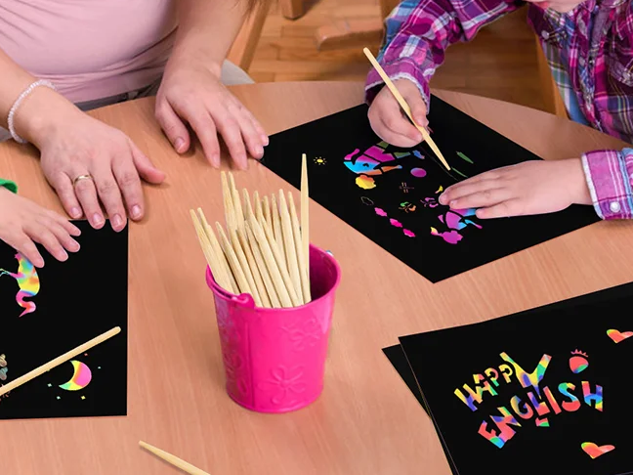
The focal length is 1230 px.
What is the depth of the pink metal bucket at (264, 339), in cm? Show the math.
Opposite edges: (311, 245), (311, 403)
True size: about 12.4 cm
Apparent size = 403 - 245 = 158 px
Distance from the camera = focal length * true size / apparent size = 1230 * 12.4 / 158 = 96.5 cm
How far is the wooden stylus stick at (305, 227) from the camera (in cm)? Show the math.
Opposite edges: (303, 154), (305, 298)
True size: about 11.1 cm
Apparent size = sqrt((305 - 303)^2 + (298 - 154)^2) = 144 px
Distance from the camera = focal length * true size / apparent size = 1230 * 11.1 / 144 = 94.8 cm
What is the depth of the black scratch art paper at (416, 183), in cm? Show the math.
Opposite edges: (263, 157), (598, 221)
True size: about 35.5 cm
Apparent size = sqrt((598 - 263)^2 + (221 - 157)^2) = 341 px
Distance from the camera = focal length * true size / apparent size = 1230 * 35.5 / 341 = 128.0 cm
